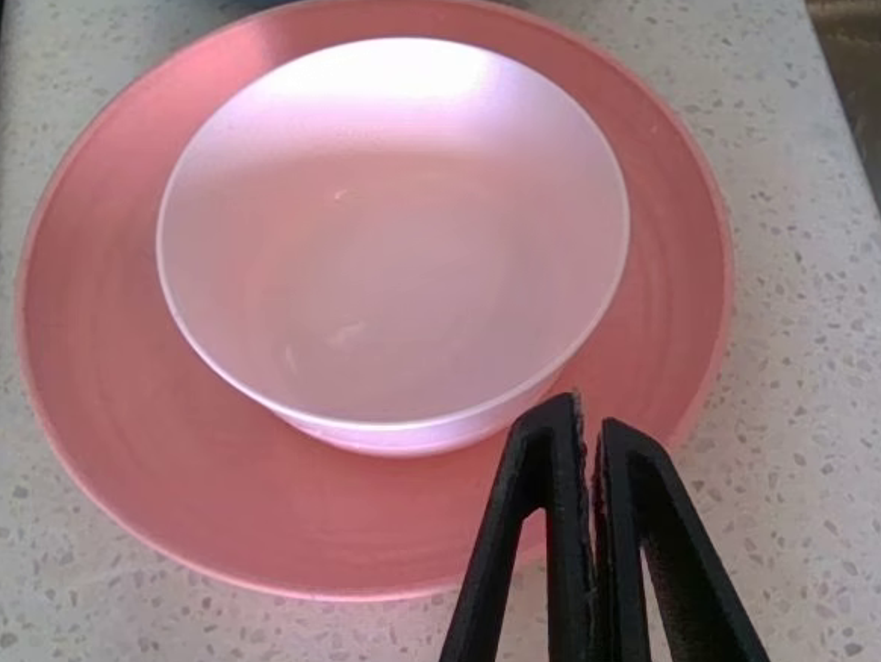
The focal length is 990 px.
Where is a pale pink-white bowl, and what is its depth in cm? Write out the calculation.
Pixel: (395, 197)
Endpoints: (267, 406), (517, 62)
Size in pixels = √((517 − 267)² + (406 − 62)²) = 425 px
True size ≈ 11.3 cm
Depth = focal length × true size / size in pixels = 990 × 11.3 / 425 = 26.3 cm
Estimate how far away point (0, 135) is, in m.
0.33
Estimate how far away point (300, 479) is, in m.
0.26
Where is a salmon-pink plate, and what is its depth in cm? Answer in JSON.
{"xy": [301, 520], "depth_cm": 25.3}
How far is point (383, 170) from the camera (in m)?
0.29
